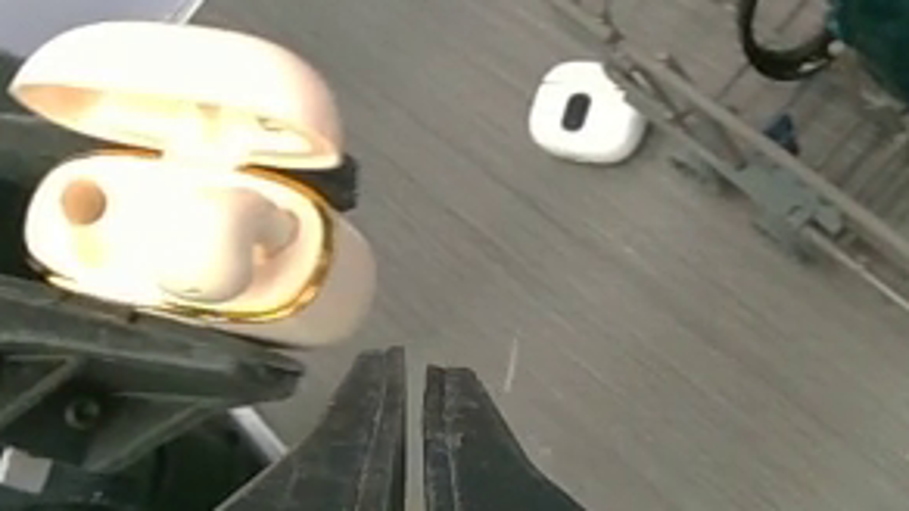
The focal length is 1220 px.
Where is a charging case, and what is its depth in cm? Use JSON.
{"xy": [583, 116], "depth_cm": 53.1}
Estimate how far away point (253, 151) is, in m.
0.176
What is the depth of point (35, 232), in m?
0.187
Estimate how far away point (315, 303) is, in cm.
17.5
